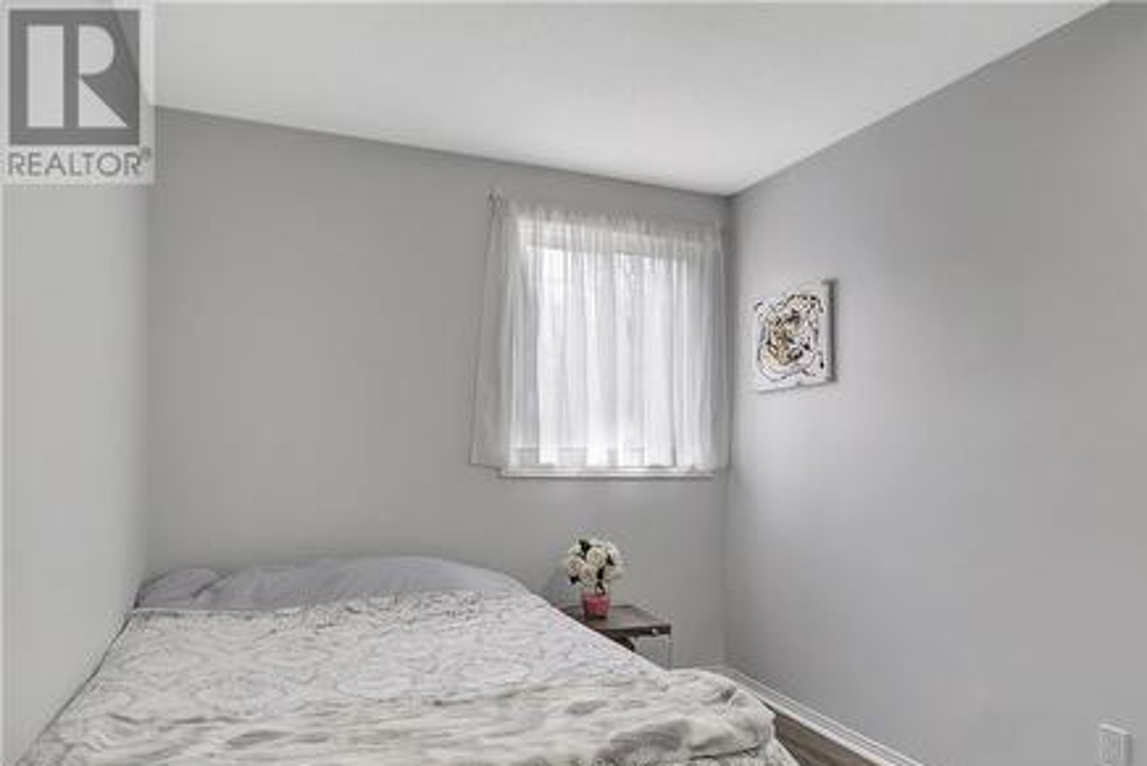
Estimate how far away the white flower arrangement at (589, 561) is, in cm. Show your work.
Edge pixels: (562, 563), (624, 563)
Real size ≈ 26.3 cm
Size in pixels = 624 - 562 = 62 px
Focal length ≈ 840 px
Depth = focal length · real size / size in pixels = 840 · 26.3 / 62 = 356.3 cm
